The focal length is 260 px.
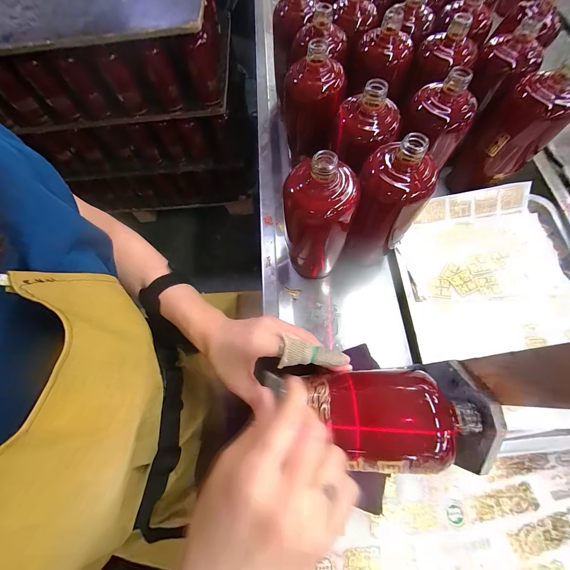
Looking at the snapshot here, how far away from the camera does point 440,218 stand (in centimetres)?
42.2

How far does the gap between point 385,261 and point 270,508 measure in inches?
13.98

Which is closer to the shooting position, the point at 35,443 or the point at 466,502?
the point at 35,443

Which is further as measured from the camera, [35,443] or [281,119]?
[281,119]

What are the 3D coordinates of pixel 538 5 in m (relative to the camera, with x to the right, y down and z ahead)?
(0.388, -0.428, 0.397)

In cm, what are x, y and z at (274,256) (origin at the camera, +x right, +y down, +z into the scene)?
(-1.6, -4.7, 41.7)

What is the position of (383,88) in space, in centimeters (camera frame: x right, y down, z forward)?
(10.5, -21.1, 27.7)

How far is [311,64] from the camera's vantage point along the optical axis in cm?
32.4

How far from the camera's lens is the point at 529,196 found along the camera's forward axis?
41.5cm

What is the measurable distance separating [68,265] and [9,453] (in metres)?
0.136

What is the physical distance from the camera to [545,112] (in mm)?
325

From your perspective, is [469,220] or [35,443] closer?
[35,443]

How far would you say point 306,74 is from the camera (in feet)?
1.091

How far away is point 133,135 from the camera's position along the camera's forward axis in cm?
95.5

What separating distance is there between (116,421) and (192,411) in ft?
0.633

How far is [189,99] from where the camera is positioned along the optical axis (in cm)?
79.3

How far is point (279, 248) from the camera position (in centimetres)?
41.9

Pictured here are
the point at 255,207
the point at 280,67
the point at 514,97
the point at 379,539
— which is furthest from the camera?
the point at 255,207

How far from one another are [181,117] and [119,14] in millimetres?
631

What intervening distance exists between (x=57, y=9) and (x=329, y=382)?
128.4 cm

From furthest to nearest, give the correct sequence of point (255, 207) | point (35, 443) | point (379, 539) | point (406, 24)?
point (255, 207) > point (406, 24) > point (379, 539) > point (35, 443)

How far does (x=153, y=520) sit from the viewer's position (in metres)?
0.327

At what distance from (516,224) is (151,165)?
3.843 feet
